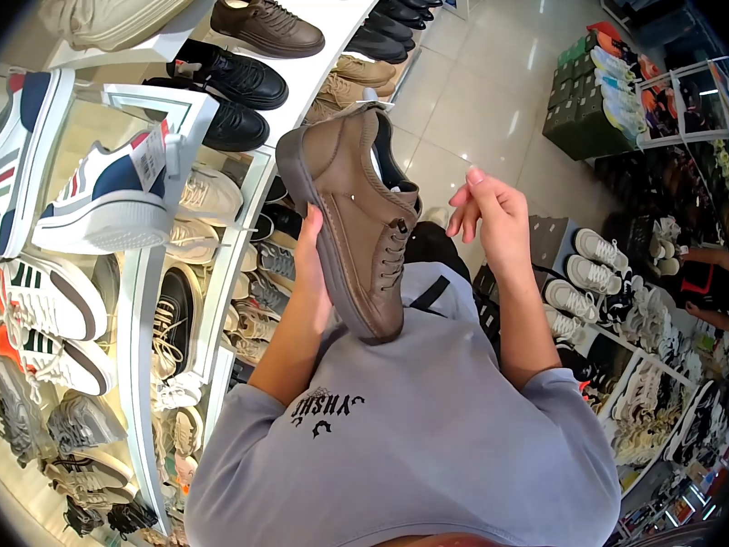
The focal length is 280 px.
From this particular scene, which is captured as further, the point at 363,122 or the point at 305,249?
the point at 305,249

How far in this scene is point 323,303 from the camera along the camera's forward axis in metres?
0.33

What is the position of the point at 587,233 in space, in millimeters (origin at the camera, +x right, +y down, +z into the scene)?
(837, -156, 793)

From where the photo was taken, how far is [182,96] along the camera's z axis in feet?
0.74

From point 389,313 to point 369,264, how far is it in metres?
0.07

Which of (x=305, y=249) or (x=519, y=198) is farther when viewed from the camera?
(x=305, y=249)

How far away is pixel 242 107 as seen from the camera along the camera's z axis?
0.43m

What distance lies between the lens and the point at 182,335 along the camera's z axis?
0.53 m

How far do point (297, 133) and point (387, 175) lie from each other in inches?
4.23

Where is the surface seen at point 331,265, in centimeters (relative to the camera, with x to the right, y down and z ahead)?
(-3.6, -0.9, 30.6)

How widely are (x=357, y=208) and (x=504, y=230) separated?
14.2 centimetres

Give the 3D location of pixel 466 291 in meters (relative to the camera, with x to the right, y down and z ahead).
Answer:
(0.214, 0.038, 0.562)

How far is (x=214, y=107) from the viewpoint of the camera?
0.817 feet

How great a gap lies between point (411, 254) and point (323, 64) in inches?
24.55

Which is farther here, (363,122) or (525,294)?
(525,294)

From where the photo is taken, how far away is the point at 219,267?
1.850 feet

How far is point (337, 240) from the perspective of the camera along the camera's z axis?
29.4 centimetres

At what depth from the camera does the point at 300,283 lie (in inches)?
12.40

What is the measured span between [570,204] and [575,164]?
11.09 inches

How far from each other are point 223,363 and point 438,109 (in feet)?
5.07

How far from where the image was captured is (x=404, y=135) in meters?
1.34
